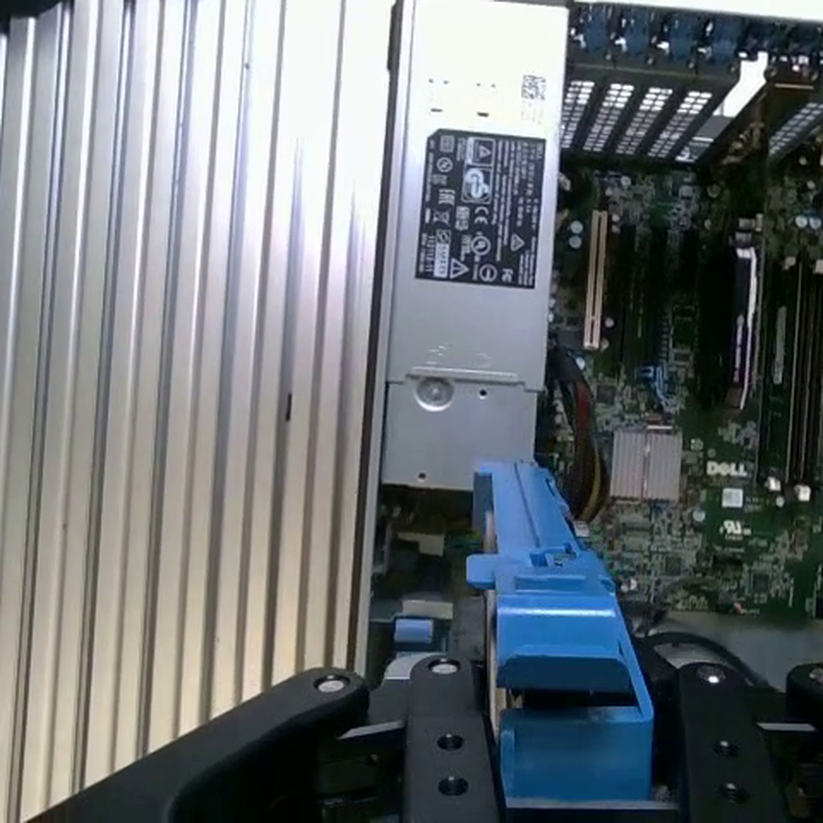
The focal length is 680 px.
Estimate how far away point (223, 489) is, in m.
0.457
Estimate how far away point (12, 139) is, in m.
0.456
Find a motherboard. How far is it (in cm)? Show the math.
Location: (798, 412)
Endpoints: (776, 615), (792, 165)
Span in pixels = sqrt((792 - 776)**2 + (615 - 165)**2) = 450 px
Actual span ~ 29.4 cm
Depth = focal length * actual span / span in pixels = 680 * 29.4 / 450 = 44.4 cm
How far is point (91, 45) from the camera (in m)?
0.457
